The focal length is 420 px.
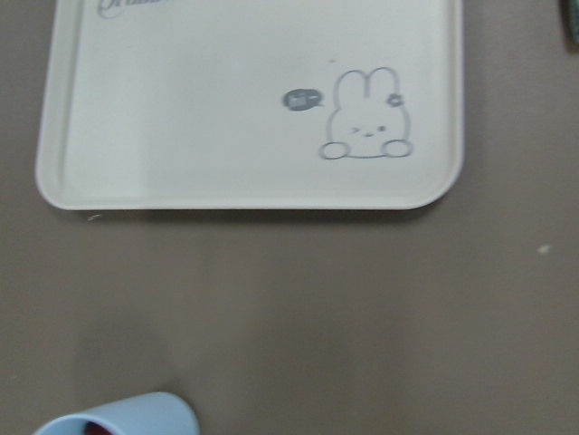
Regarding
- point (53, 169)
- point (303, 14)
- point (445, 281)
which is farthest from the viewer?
point (53, 169)

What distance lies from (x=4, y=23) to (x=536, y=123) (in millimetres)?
432

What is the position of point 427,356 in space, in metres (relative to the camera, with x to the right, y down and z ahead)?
(0.084, 0.087, 0.258)

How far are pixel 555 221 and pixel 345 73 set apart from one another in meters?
0.16

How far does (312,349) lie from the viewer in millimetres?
273

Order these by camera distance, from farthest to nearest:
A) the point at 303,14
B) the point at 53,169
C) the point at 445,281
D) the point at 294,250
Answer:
the point at 53,169 → the point at 303,14 → the point at 294,250 → the point at 445,281

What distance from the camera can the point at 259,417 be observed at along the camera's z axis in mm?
274

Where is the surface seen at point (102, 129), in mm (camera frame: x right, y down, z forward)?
(-147, -68, 326)

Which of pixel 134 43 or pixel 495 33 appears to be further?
pixel 134 43

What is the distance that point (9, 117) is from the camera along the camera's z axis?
0.35 meters

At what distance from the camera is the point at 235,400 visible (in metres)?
0.28

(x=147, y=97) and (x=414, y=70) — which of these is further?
(x=147, y=97)

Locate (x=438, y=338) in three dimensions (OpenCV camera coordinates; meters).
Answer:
(0.091, 0.075, 0.258)

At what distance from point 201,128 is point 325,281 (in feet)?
0.47

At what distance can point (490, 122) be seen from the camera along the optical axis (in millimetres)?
267

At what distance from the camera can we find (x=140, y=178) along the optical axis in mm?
314

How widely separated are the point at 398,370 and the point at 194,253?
15.7cm

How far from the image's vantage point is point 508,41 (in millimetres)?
271

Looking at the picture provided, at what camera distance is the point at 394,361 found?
0.26m

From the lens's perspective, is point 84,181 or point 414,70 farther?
point 84,181

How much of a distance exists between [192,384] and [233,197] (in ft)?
0.43

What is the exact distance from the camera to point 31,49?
0.35 metres

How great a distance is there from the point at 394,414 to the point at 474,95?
20.8 centimetres
